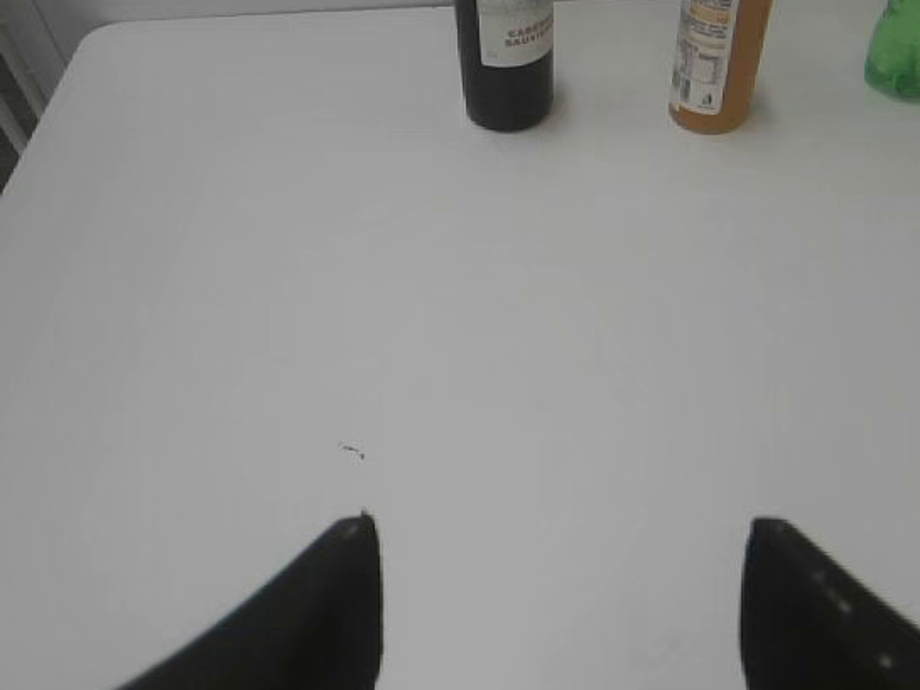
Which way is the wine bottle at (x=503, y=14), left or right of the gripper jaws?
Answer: left
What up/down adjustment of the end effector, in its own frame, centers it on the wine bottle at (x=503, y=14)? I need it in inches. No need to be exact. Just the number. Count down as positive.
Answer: -4
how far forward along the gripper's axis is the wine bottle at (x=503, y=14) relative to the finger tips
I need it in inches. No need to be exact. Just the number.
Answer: 17
